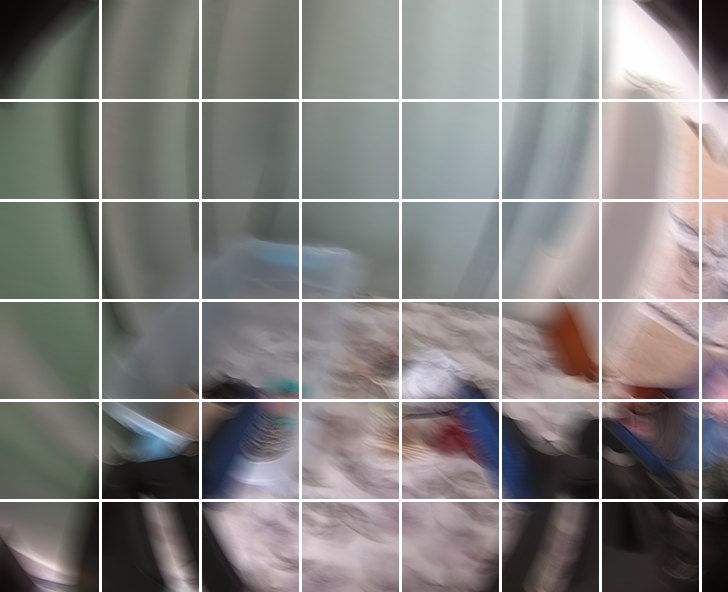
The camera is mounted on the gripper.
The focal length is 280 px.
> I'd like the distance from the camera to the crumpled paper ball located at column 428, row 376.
0.324 m.
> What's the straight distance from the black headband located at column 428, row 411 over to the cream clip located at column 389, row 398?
approx 0.051 m
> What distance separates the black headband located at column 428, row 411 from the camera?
It's roughly 0.319 m from the lens.
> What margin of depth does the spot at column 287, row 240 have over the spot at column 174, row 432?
0.301 m, approximately.
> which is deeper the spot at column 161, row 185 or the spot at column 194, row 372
I'd go with the spot at column 194, row 372.
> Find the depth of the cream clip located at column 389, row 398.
It's roughly 0.332 m from the lens.
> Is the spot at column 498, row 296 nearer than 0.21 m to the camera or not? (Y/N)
N
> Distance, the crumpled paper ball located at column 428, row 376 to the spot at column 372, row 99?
I'd say 0.360 m.
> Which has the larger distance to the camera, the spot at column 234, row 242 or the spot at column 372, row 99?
The spot at column 234, row 242 is further away.
